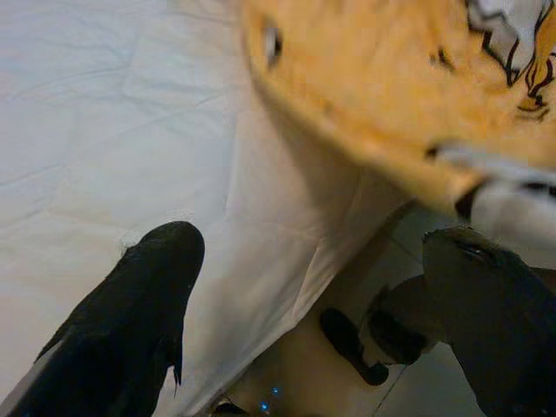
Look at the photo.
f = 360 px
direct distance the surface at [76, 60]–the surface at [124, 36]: 0.045 m
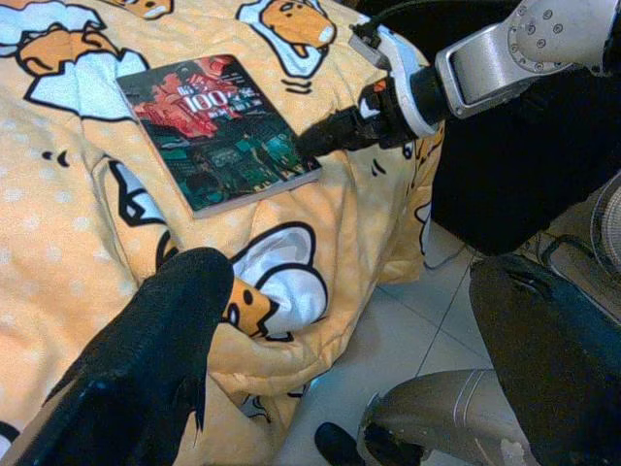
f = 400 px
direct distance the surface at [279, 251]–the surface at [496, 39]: 0.246 m
